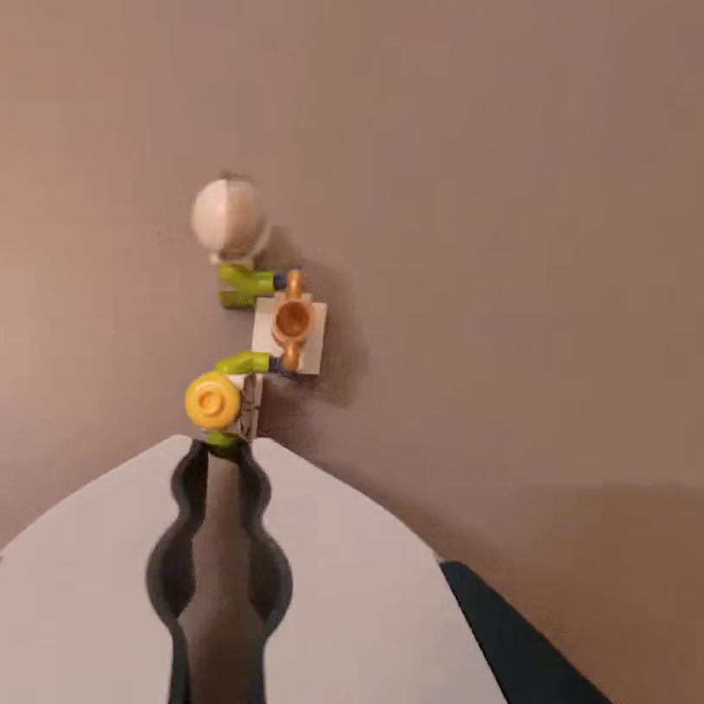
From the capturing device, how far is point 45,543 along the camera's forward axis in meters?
0.087

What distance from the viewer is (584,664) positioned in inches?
6.48

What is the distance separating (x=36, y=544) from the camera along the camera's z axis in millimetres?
87

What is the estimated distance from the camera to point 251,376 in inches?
5.61

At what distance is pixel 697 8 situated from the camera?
0.623ft

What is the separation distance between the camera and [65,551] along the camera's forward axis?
3.39 inches

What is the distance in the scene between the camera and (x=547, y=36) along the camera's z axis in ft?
0.606

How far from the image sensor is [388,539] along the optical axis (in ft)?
0.323

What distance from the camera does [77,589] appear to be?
3.13 inches
